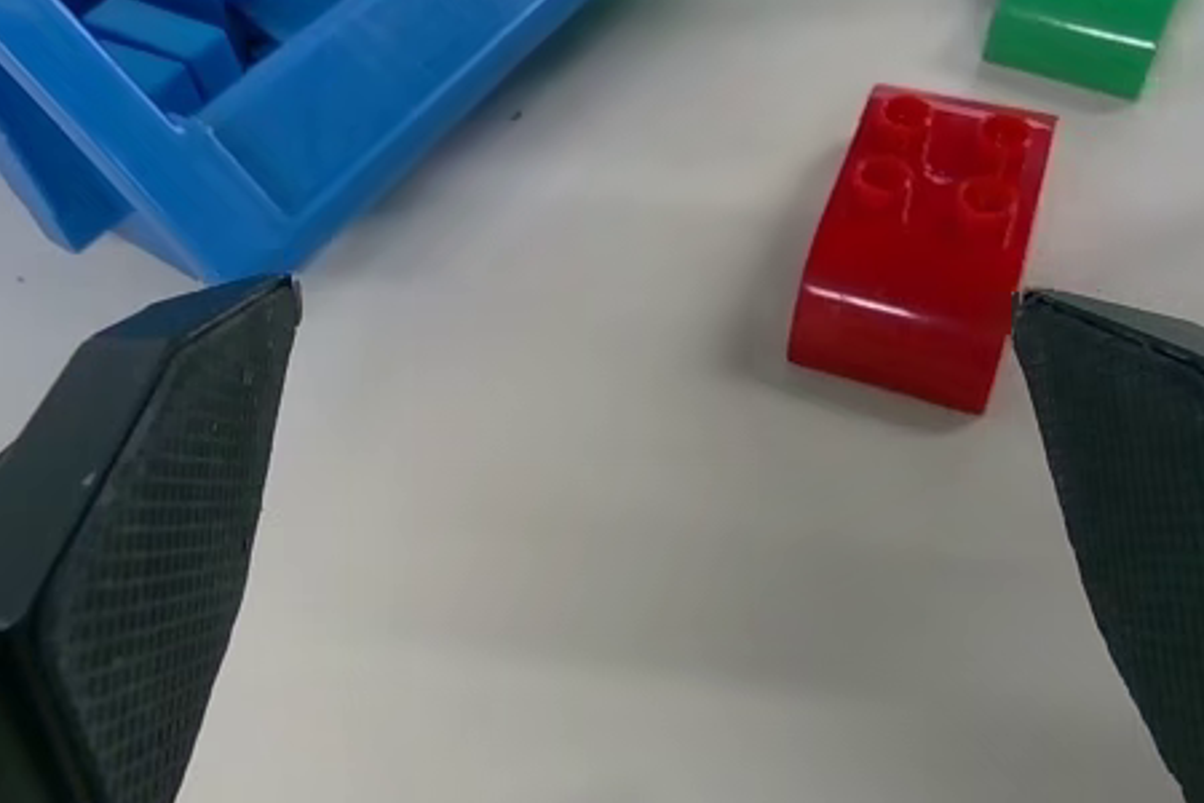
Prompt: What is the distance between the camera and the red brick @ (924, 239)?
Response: 166 millimetres

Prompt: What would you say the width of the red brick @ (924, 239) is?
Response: 31 millimetres

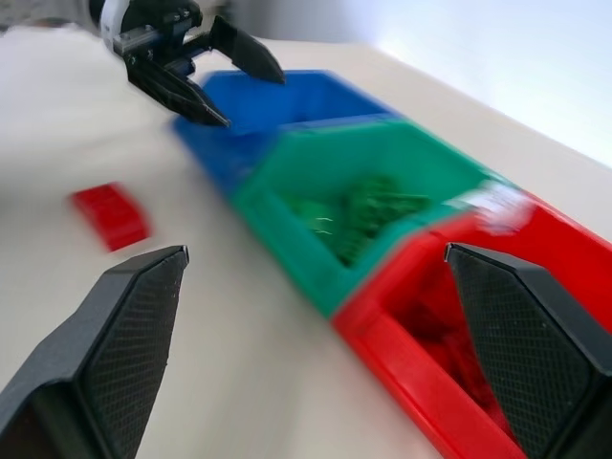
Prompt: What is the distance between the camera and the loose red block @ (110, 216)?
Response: 257 millimetres

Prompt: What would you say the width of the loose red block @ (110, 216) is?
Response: 32 millimetres

